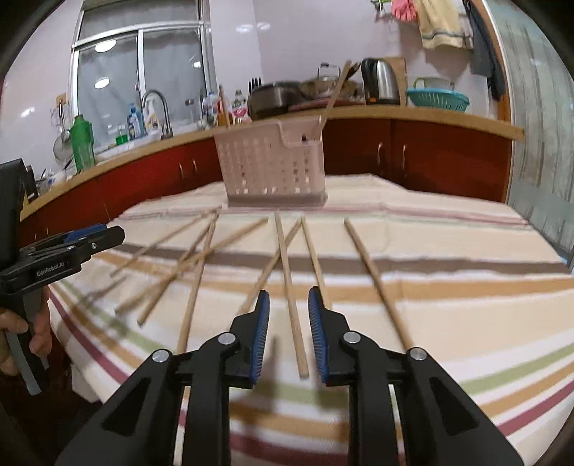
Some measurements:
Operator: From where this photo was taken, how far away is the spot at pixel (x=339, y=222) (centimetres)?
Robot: 29.4 cm
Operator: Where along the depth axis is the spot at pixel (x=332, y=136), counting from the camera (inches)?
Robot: 27.9 in
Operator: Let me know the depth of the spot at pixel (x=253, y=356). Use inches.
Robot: 2.9 in
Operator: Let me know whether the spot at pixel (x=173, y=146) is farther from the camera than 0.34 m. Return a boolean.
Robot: True
